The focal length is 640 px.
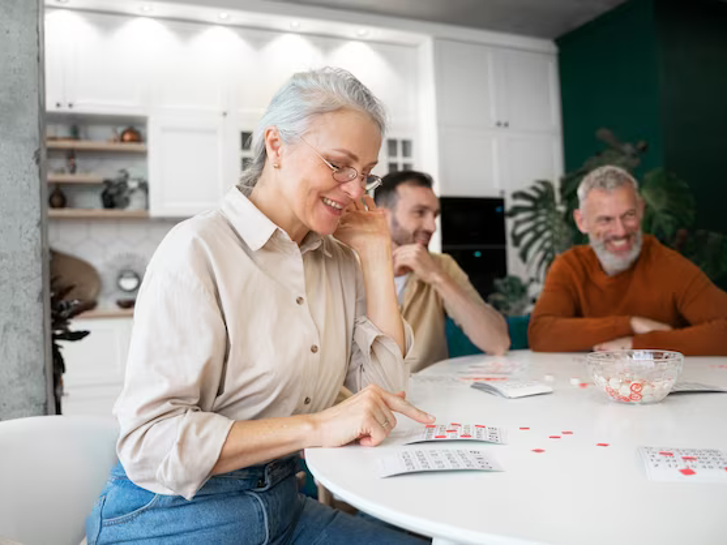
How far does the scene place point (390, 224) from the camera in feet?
8.18

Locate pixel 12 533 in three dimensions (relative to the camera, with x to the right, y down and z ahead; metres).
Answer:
(-0.54, 0.40, 0.97)

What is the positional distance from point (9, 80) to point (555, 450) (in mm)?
1546

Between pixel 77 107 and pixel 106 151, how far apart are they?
1.47 feet

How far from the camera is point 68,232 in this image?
490cm

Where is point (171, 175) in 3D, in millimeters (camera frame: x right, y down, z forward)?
(-1472, -745, 4876)

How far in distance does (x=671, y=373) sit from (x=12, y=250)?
1.56 m

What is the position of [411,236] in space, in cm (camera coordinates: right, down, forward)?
(18, -14, 245)

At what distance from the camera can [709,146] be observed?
17.5 feet

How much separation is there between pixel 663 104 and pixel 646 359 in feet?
14.8

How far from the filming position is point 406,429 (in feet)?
3.67

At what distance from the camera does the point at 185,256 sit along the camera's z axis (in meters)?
1.05

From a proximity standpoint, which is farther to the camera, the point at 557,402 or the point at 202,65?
the point at 202,65

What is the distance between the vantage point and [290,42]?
208 inches

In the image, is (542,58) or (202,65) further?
(542,58)

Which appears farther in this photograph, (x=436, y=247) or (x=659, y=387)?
(x=436, y=247)

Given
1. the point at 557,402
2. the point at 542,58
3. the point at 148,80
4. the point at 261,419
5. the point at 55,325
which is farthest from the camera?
the point at 542,58

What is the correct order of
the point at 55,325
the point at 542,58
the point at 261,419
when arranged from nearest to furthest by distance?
the point at 261,419 < the point at 55,325 < the point at 542,58

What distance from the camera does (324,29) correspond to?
5250 millimetres

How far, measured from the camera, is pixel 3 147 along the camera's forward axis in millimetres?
1597

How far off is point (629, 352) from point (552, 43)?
17.8 ft

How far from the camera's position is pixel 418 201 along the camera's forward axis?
2.44 meters

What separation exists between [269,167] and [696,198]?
4935 millimetres
